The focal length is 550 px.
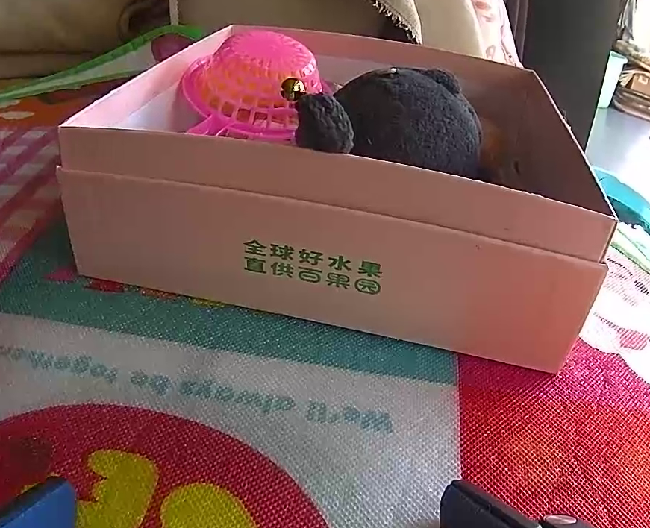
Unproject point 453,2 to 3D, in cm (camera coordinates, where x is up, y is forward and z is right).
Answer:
(21.8, 41.7, 11.0)

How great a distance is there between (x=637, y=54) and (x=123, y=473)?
3.457 metres

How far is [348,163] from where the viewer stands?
17.4cm

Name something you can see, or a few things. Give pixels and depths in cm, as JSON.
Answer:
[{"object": "plush", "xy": [406, 119], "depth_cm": 21.6}, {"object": "box", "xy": [323, 253], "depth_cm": 19.1}, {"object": "hat", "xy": [256, 81], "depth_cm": 26.7}]

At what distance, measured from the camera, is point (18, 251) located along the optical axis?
0.777 feet

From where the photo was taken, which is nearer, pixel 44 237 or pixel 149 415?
pixel 149 415

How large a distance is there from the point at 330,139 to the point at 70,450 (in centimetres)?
12.6

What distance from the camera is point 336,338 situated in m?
0.206

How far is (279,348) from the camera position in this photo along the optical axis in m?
0.199

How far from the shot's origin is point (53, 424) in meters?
0.159

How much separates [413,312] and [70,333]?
0.128 metres

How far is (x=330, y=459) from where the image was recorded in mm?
160

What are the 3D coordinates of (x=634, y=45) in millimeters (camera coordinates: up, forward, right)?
(1405, 2867, 1924)

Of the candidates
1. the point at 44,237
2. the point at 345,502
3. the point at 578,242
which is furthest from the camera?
the point at 44,237

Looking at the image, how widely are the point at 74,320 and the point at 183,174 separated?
0.073m

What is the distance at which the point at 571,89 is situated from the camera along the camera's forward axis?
3.132ft

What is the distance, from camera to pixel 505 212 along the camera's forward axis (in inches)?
6.76
